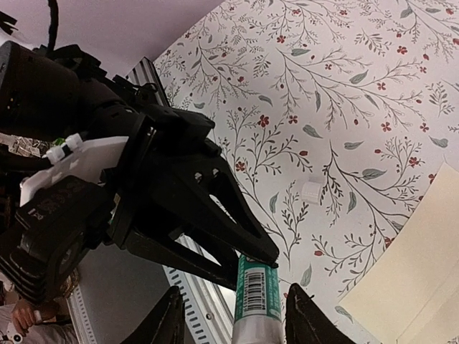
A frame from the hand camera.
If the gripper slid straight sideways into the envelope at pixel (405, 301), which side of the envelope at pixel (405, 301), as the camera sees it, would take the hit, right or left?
Left
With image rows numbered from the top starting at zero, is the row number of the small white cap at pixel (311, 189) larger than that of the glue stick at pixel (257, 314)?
No
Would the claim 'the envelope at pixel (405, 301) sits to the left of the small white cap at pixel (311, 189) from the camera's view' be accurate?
No
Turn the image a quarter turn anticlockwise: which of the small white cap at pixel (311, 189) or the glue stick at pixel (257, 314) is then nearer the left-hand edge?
The small white cap
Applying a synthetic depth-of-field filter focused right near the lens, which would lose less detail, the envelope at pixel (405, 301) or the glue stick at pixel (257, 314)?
The glue stick
